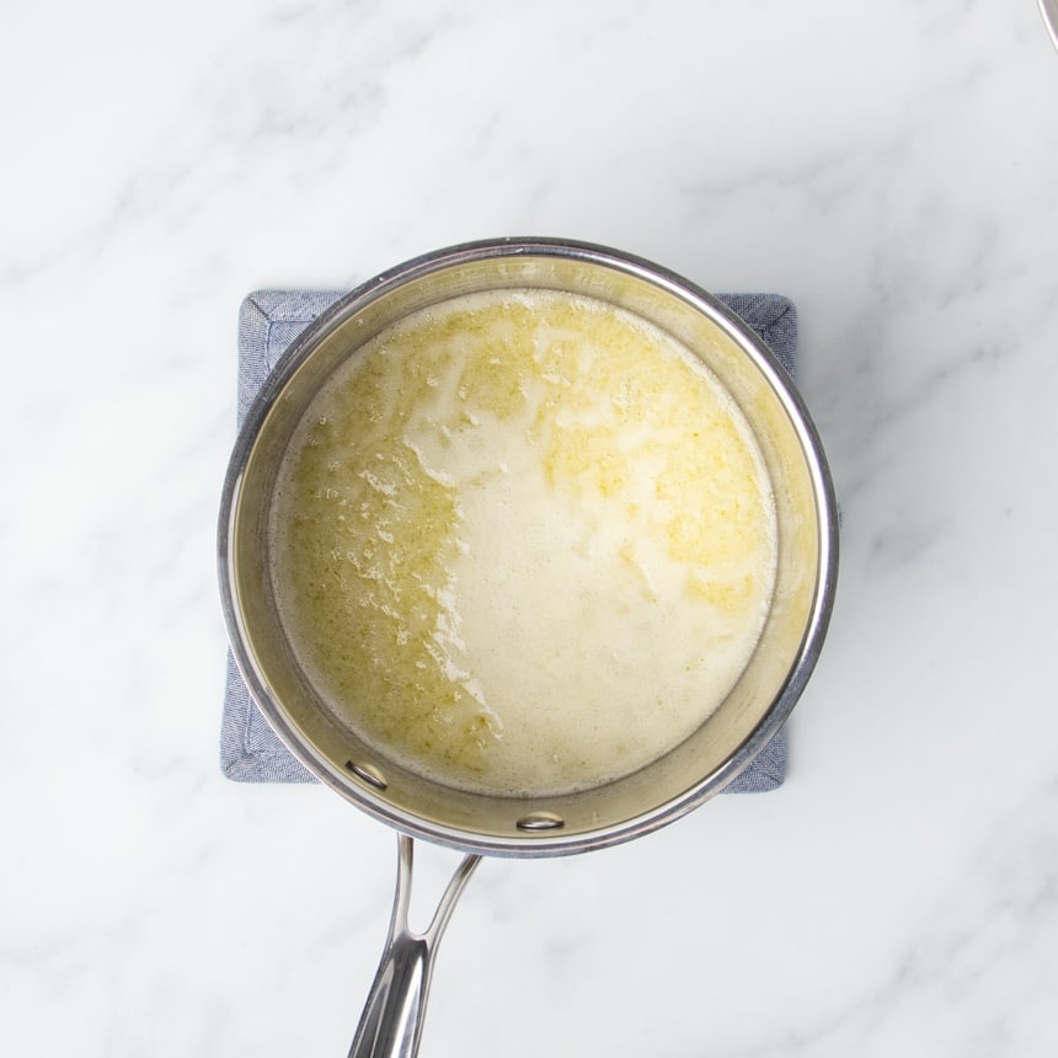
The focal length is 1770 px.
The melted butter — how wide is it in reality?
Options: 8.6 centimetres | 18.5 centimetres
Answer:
18.5 centimetres
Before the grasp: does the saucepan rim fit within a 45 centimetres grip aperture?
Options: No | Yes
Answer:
Yes
